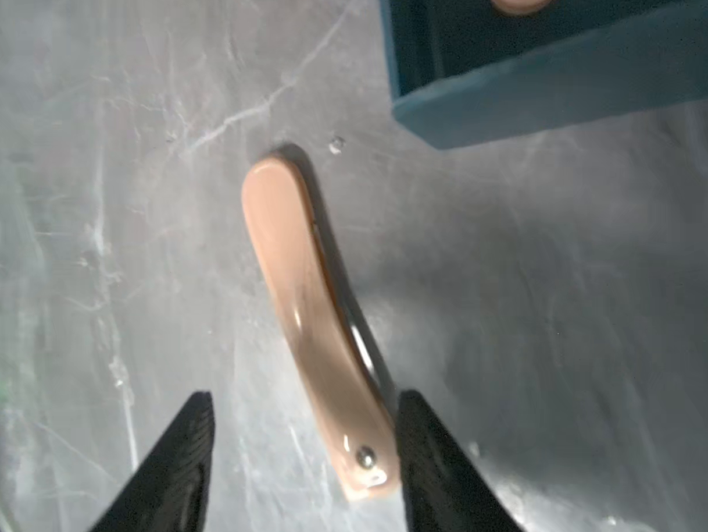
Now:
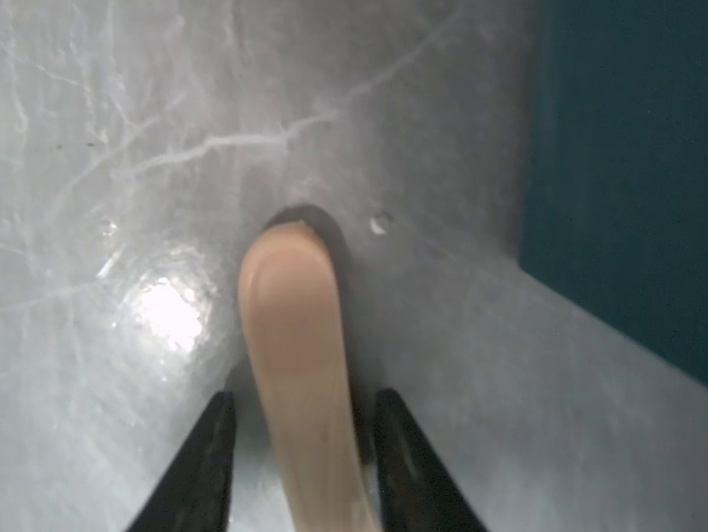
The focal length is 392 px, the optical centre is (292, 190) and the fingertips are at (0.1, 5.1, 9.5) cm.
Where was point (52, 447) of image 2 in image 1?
[165, 331]
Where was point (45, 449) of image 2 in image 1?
[161, 333]
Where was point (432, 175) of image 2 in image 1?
[365, 101]
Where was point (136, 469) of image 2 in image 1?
[209, 339]
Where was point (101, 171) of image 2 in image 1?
[174, 155]
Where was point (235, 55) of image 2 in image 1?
[233, 65]
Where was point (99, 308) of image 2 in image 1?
[181, 238]
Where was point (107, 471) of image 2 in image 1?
[194, 342]
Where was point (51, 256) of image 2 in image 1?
[156, 211]
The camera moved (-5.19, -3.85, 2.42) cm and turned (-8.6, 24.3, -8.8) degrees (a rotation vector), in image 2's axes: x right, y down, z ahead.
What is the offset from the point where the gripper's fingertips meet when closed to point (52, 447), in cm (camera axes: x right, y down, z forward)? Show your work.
Match in image 1: (165, 331)
Lens distortion: small
Without the rotation = (165, 331) rotated by (8.6, -24.3, 8.8) degrees = (-75, 257)
Parallax in y = 257 - 447 = -190 px
Pixels from centre = 257 - 190 = 67 px
Depth = (focal length * move down - pixels from centre * move ahead) / parallax = (392 * (-3.85) - 67 * 2.42) / (-190) = (-1509.2 - 162.14) / (-190) = -1671.34 / (-190) = 8.8 cm
Right of the camera: about -5.4 cm
Down from the camera: about 5.4 cm
Offset = (right, down, depth) - fingertips = (-5.4, 5.4, 8.8) - (0.1, 5.1, 9.5) = (-5.5, 0.3, -0.7) cm
Between the fingers? no
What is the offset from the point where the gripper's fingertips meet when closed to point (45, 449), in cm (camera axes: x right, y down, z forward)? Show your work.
Match in image 1: (161, 333)
Lens distortion: small
Without the rotation = (161, 333) rotated by (8.6, -24.3, 8.8) degrees = (-81, 259)
Parallax in y = 259 - 449 = -190 px
Pixels from centre = 259 - 190 = 69 px
Depth = (focal length * move down - pixels from centre * move ahead) / parallax = (392 * (-3.85) - 69 * 2.42) / (-190) = (-1509.2 - 166.98) / (-190) = -1676.18 / (-190) = 8.8 cm
Right of the camera: about -5.6 cm
Down from the camera: about 5.5 cm
Offset = (right, down, depth) - fingertips = (-5.6, 5.5, 8.8) - (0.1, 5.1, 9.5) = (-5.7, 0.4, -0.7) cm
Between the fingers? no
